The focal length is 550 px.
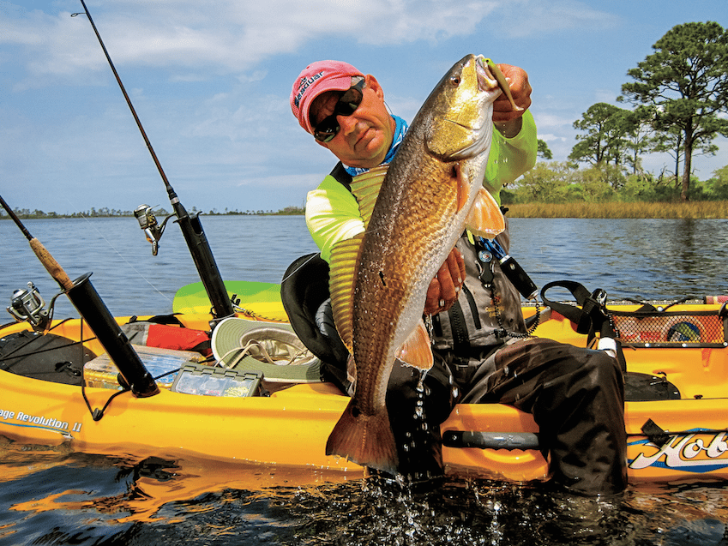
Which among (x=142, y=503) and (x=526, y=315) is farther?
(x=526, y=315)

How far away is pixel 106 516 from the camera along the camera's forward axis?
3038 mm

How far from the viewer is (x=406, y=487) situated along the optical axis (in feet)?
9.92

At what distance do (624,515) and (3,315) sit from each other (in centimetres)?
999

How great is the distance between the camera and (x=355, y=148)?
2882 mm

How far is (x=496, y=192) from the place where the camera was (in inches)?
119

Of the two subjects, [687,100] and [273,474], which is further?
[687,100]

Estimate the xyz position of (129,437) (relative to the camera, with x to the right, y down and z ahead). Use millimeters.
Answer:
(-1490, 1044, 3474)

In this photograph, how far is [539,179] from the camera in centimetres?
5419

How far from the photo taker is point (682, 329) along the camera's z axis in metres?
4.44

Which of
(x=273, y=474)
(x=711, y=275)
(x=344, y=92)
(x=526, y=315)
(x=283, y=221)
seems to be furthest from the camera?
(x=283, y=221)

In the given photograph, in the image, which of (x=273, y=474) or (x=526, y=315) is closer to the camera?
(x=273, y=474)

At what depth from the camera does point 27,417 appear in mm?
3729

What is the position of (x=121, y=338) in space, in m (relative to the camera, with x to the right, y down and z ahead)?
(-1.50, 0.40, 3.40)

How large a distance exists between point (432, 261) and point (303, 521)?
1785 millimetres

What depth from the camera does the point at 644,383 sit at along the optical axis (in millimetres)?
3971

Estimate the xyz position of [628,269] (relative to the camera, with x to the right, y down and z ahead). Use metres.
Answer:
(6.65, -0.09, 13.72)

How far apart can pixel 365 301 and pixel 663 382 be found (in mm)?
3003

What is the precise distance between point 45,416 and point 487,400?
9.53 feet

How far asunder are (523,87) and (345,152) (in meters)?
1.07

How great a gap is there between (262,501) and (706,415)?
2.51 metres

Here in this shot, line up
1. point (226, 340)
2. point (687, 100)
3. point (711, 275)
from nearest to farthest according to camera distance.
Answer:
1. point (226, 340)
2. point (711, 275)
3. point (687, 100)

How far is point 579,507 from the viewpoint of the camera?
2.74m
